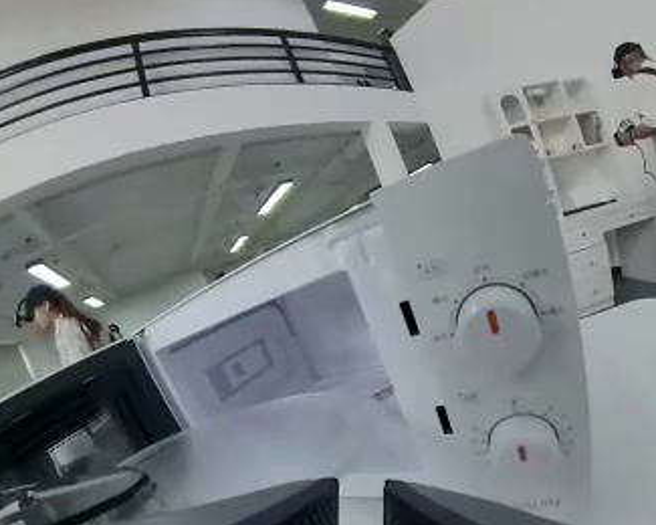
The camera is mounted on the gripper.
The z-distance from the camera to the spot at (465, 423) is 0.14 m.
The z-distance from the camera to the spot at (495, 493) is 0.14 m.
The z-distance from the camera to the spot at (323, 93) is 3.02 m.
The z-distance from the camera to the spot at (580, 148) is 2.10 m.
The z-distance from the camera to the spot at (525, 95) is 2.24 m.
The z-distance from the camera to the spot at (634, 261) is 1.97 m.
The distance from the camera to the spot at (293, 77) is 3.11 m.
